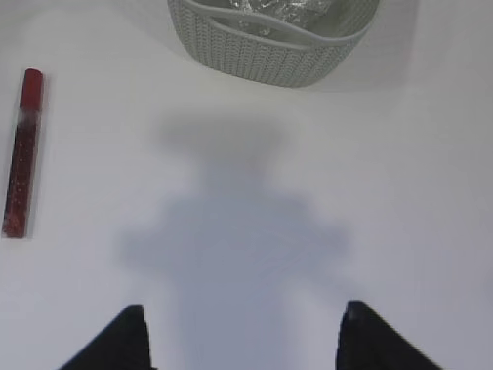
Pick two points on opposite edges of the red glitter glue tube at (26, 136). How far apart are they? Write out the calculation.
True size ≈ 13.0 cm
Edge pixels: (13, 237), (35, 69)
Size in pixels = √((35 - 13)² + (237 - 69)²) = 169 px
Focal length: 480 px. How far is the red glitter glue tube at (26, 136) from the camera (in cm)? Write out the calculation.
Distance from the camera = focal length × true size / size in pixels = 480 × 13.0 / 169 = 36.9 cm
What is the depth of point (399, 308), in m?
0.370
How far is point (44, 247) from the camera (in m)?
0.348
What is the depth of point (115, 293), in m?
0.347
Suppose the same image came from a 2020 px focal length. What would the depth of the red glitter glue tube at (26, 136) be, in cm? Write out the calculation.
Distance from the camera = focal length × true size / size in pixels = 2020 × 13.0 / 169 = 155.4 cm
